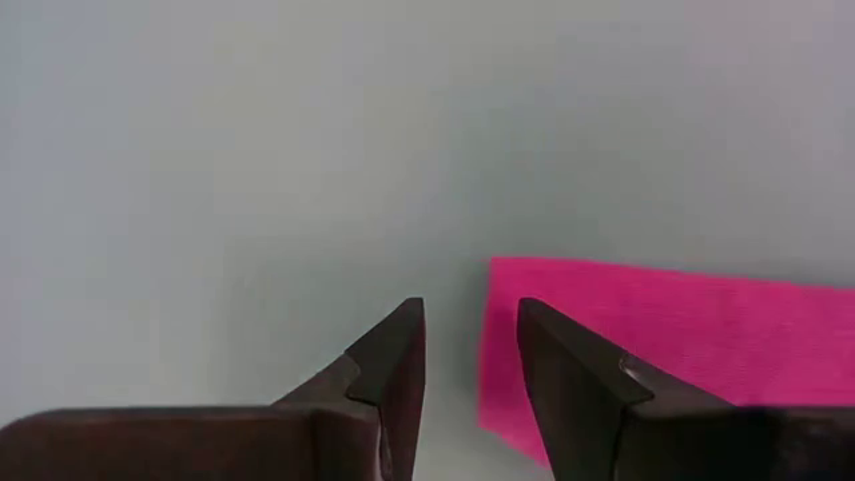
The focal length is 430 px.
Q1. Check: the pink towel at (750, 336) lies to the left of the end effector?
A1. Nope.

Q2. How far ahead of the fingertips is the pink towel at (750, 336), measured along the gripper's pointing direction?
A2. ~0.3 inches.

